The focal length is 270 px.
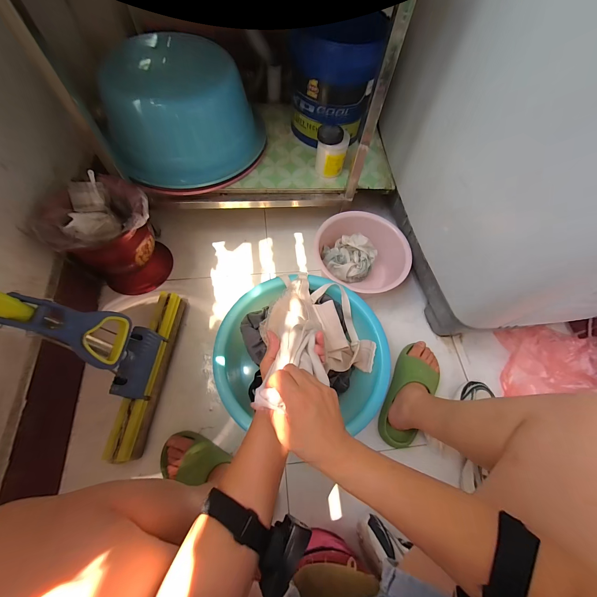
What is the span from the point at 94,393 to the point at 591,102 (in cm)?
108.7

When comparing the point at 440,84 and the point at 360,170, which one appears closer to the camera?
the point at 440,84

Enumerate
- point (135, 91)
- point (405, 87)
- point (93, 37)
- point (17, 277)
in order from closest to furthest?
point (17, 277)
point (135, 91)
point (405, 87)
point (93, 37)

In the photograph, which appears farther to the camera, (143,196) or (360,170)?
(360,170)

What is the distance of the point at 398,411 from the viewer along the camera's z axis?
616mm

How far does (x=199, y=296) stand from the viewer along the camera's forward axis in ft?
2.527

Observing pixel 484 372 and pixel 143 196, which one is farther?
pixel 484 372

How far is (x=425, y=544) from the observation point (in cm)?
24.1

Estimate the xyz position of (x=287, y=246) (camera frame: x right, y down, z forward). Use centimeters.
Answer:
(-3.7, -17.0, 87.1)

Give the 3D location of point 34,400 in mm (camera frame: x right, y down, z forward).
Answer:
(-531, 205, 538)

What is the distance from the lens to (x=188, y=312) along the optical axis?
28.99 inches

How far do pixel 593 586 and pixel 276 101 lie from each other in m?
1.236

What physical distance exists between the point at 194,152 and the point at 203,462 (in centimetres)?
75.0

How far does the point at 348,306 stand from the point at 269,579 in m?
0.489

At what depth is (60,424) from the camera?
59.5 centimetres

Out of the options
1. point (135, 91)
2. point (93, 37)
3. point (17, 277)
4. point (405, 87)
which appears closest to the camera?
point (17, 277)

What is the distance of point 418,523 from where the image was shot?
0.247 m

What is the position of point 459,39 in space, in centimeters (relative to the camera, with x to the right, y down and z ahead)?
(29.9, -48.3, 49.8)

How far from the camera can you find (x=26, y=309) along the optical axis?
1.086 ft

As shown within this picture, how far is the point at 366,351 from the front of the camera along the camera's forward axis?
0.646m

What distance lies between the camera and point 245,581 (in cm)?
26.2

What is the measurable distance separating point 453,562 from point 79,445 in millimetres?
767

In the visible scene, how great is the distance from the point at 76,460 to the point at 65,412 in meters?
0.116
